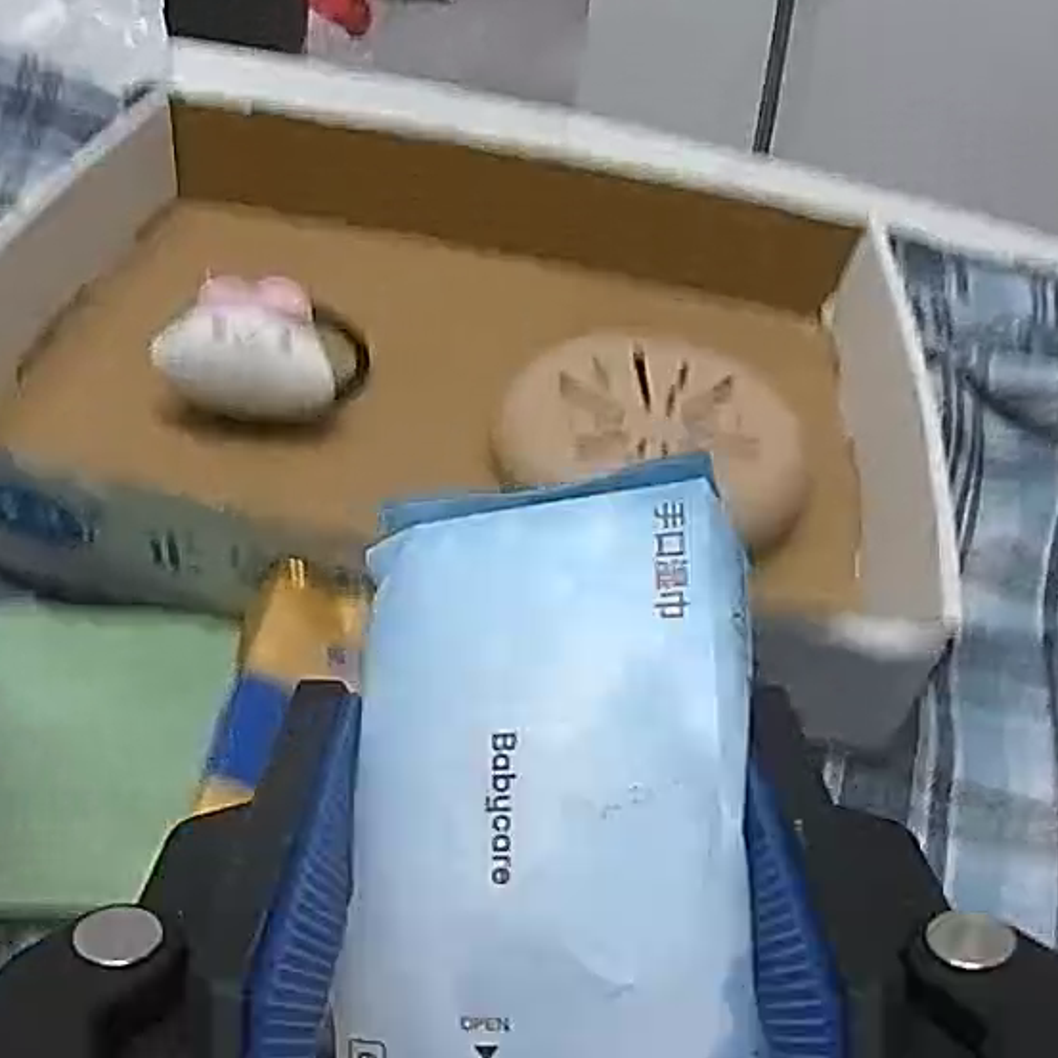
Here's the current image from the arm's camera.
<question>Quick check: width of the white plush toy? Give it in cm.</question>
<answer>4.4</answer>
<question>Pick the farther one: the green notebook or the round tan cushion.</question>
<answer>round tan cushion</answer>
